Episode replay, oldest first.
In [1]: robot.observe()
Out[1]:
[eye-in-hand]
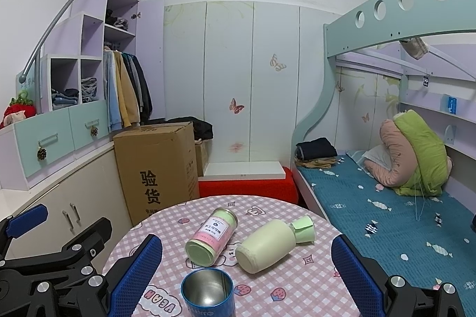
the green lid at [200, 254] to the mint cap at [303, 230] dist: 23 centimeters
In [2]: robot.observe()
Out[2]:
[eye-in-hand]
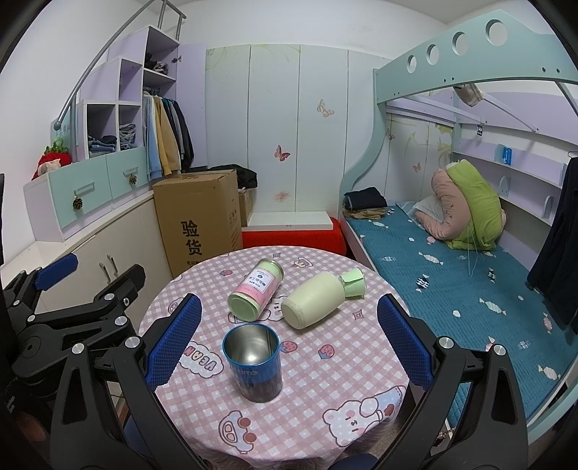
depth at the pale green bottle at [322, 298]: 39 centimeters
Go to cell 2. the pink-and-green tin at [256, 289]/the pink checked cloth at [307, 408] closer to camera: The pink checked cloth
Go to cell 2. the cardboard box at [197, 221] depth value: 120 centimeters
